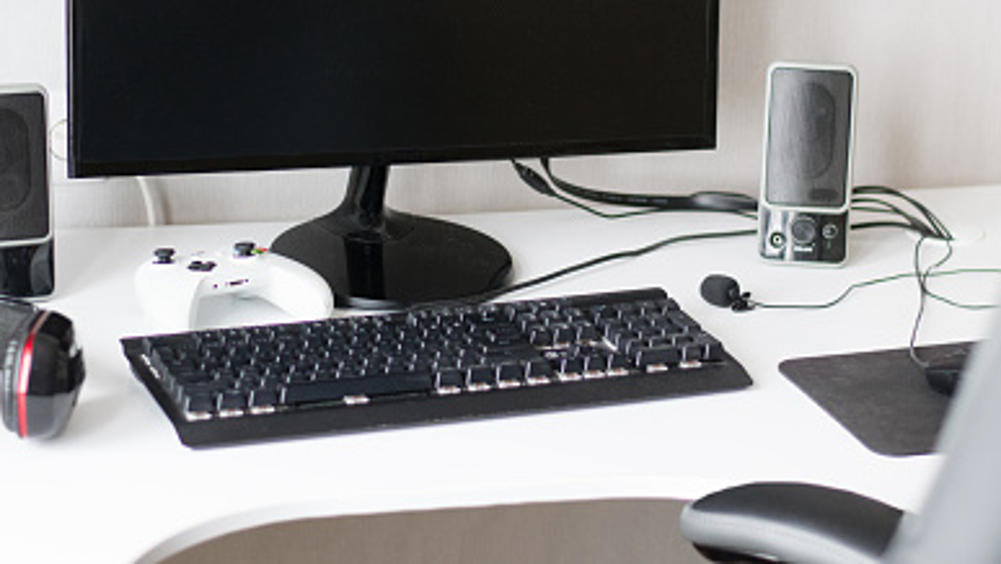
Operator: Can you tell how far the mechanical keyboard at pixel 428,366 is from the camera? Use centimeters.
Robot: 183.0 cm
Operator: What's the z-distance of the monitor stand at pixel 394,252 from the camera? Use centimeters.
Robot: 209.2 cm
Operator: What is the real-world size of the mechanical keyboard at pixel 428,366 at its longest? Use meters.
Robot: 0.412 m
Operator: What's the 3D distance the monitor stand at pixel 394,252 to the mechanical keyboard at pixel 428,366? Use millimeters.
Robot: 272 mm
